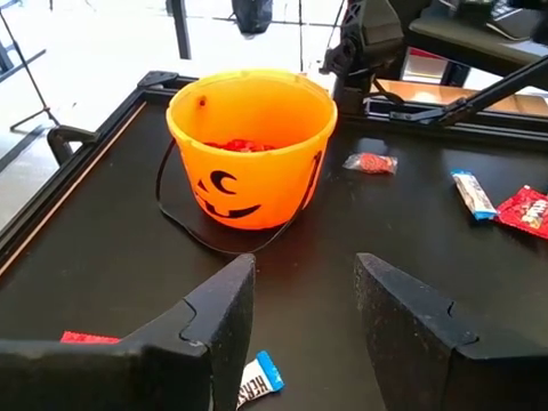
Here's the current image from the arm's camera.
In the image, the orange pumpkin-faced bucket at pixel <262, 106> is, relative to the red packet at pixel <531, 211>, on the left.
Vertical direction of the orange pumpkin-faced bucket at pixel <262, 106> from the red packet in the frame: up
